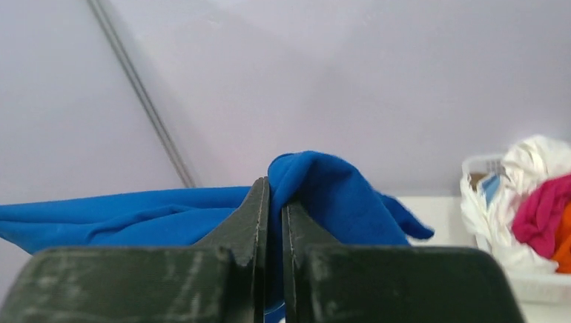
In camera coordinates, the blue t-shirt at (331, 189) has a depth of 13.1 cm.
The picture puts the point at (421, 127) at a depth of 77.8 cm.
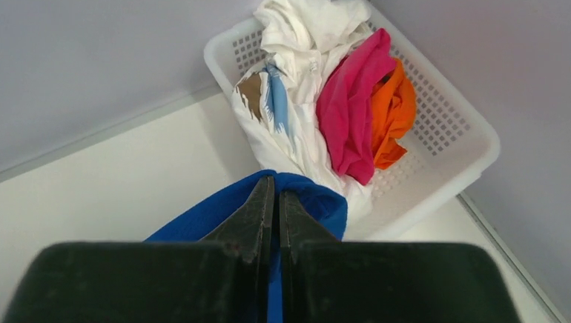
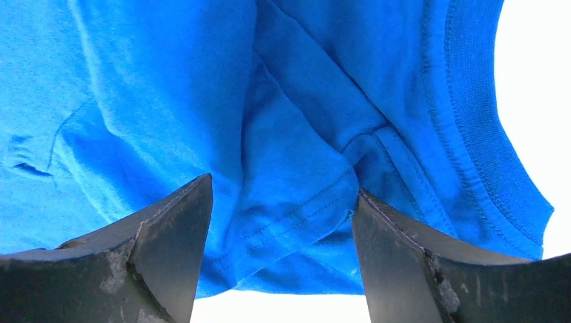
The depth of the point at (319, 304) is 21.1 cm.
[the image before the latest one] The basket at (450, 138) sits 44.2 cm from the camera.
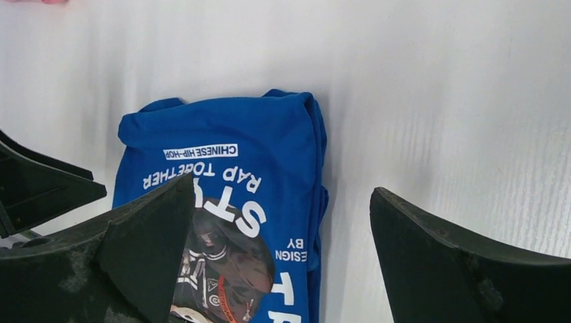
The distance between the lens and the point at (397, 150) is 25.0 cm.
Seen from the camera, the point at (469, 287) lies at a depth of 6.9 cm.
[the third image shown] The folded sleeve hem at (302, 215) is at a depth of 16.0 cm.
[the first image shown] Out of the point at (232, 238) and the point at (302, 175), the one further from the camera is the point at (302, 175).
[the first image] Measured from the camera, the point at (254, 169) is 107.2 cm away.
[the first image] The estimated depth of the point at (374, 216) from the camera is 13.0 cm.
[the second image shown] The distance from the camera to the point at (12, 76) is 36.1 cm.
